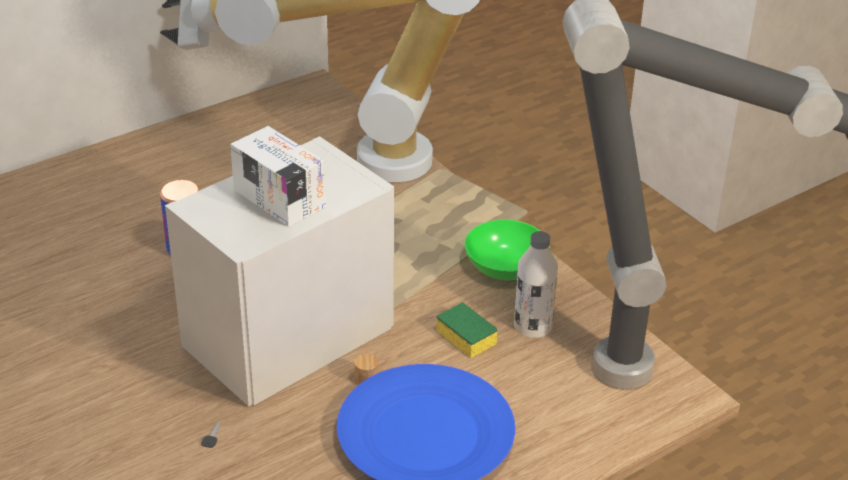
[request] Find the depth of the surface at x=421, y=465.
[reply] 1.98 metres.
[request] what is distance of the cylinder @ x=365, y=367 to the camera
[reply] 2.10 metres.
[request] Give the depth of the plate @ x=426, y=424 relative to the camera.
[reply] 2.05 metres.
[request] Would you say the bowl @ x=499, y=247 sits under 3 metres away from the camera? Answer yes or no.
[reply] Yes.
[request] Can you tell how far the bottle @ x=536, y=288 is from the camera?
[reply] 2.15 metres.
